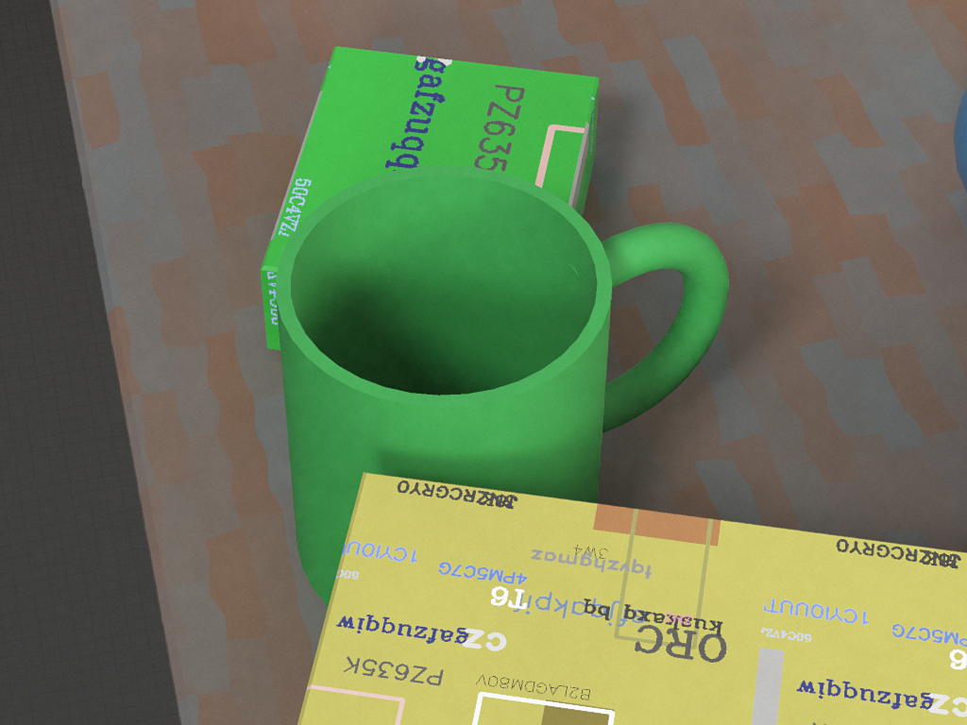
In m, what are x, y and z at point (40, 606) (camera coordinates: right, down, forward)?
(-0.304, 0.167, 1.623)

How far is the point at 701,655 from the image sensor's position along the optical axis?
16.76 inches

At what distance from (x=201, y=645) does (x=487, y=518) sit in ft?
0.320

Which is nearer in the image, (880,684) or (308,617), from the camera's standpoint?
(880,684)

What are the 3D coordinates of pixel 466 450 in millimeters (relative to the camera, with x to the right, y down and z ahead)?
(-3, 17, 464)

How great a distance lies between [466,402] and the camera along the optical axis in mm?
455

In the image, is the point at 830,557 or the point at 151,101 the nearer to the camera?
the point at 830,557

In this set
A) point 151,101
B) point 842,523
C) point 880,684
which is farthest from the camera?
point 151,101

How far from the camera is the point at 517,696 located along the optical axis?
41.9 cm

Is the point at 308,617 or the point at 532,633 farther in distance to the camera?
the point at 308,617

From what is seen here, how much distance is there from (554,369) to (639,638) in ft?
0.197

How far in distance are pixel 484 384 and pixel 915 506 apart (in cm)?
10.2

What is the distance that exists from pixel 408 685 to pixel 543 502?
4.9 centimetres

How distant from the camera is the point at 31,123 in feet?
6.409

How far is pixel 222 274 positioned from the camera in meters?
0.590

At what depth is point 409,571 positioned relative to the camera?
0.438m

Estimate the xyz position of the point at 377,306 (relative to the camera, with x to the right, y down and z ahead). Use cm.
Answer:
(-2.3, -1.2, 52.1)

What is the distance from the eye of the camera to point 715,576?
1.436ft

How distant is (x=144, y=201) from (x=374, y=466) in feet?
0.534

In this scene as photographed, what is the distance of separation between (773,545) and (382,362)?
12.5cm

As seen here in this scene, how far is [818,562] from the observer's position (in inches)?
17.32

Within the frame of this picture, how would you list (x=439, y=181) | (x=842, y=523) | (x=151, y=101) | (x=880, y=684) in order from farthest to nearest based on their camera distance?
(x=151, y=101) > (x=842, y=523) > (x=439, y=181) > (x=880, y=684)

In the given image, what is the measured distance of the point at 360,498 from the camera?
1.475ft
